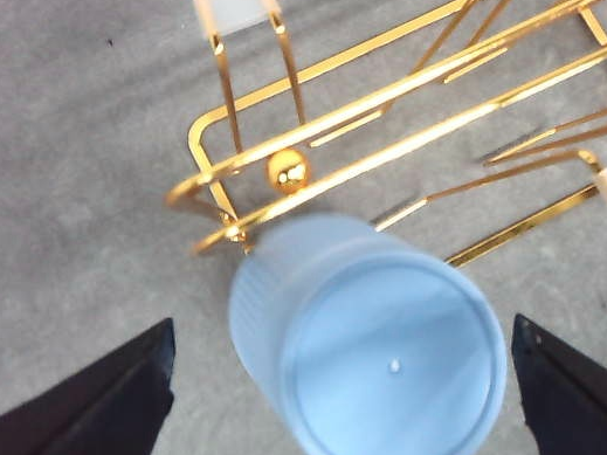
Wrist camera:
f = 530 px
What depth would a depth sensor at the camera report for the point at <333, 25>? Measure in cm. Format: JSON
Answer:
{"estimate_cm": 28.5}
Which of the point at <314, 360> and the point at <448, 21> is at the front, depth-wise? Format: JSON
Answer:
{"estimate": "point at <314, 360>"}
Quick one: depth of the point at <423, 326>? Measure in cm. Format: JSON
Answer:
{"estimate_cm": 15.2}
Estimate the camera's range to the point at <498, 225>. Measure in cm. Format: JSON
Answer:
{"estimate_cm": 28.1}
